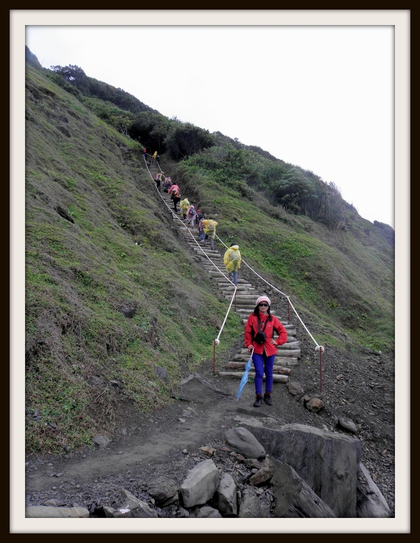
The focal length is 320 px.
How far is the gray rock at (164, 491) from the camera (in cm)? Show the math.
Opposite edges: (146, 491), (179, 491)
Real size ≈ 29.2 cm
Size in the image = 179 − 146 = 33 px
Depth = focal length × real size ÷ size in the image = 320 × 29.2 ÷ 33 = 283.2 cm
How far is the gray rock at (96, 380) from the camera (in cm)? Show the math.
Opposite edges: (87, 379), (104, 383)
Real size ≈ 22.6 cm
Size in the image = √((104 − 87)² + (383 − 379)²) = 17 px
Depth = focal length × real size ÷ size in the image = 320 × 22.6 ÷ 17 = 425.4 cm
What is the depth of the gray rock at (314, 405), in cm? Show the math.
Opposite edges: (305, 405), (324, 405)
Real size ≈ 32.5 cm
Size in the image = 324 − 305 = 19 px
Depth = focal length × real size ÷ size in the image = 320 × 32.5 ÷ 19 = 547.4 cm
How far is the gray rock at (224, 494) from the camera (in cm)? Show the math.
Opposite edges: (225, 472), (225, 515)
Real size ≈ 40.0 cm
Size in the image = 515 − 472 = 43 px
Depth = focal length × real size ÷ size in the image = 320 × 40.0 ÷ 43 = 297.7 cm
